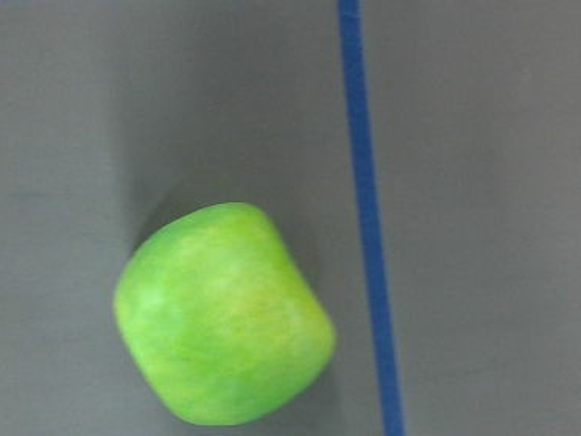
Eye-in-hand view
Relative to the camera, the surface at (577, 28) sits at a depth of 33.4 cm.
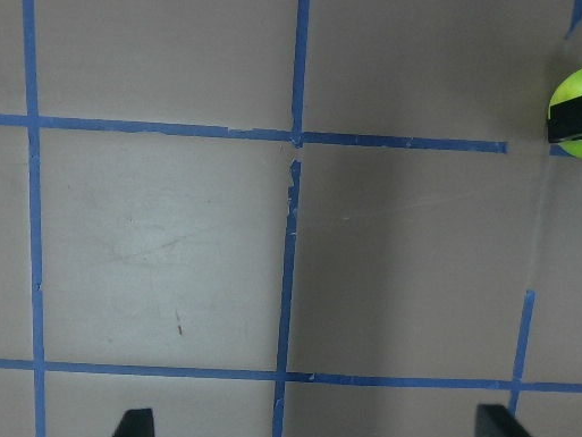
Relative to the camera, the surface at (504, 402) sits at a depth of 54.7 cm.
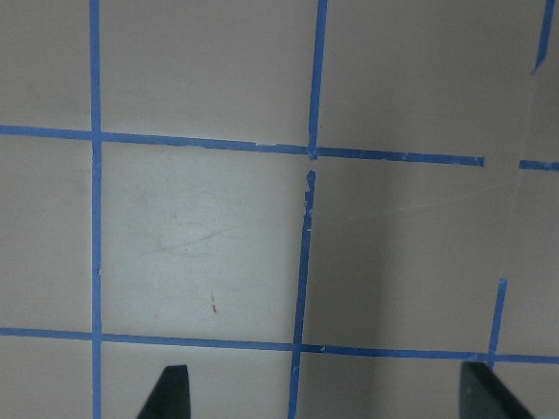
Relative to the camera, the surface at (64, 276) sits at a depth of 52.5 cm.
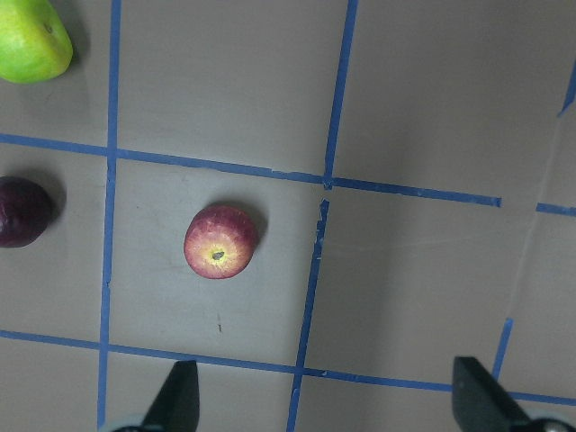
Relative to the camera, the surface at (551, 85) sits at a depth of 43.8 cm.
